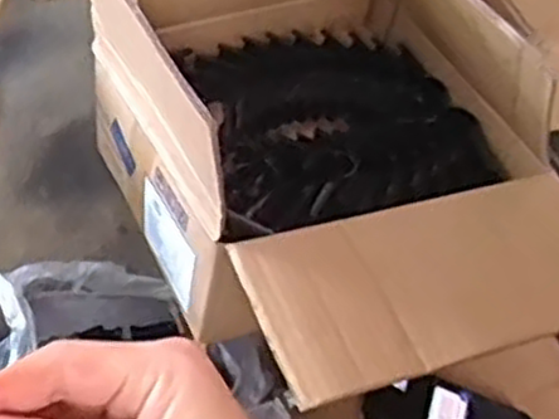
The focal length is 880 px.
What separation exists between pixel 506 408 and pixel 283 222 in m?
0.285

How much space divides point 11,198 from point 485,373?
519 mm

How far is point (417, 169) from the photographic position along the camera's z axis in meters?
0.833

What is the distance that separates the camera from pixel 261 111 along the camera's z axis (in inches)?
34.57

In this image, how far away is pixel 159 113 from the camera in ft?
2.408

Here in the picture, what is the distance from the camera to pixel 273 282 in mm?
676

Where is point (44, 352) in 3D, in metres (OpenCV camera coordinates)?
(-0.081, 0.050, 0.299)

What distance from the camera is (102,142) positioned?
87.8cm

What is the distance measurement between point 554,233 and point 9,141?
0.584m

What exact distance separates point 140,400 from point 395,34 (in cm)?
70.5

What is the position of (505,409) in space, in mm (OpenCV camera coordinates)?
(196, 178, 878)

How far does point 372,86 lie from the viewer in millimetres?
887

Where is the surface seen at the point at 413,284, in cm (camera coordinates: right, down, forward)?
(9.6, 5.5, 70.6)

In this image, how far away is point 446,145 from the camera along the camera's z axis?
0.869 metres

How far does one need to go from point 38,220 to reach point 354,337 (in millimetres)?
438

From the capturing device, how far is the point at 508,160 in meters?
0.872

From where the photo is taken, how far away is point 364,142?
0.844 m
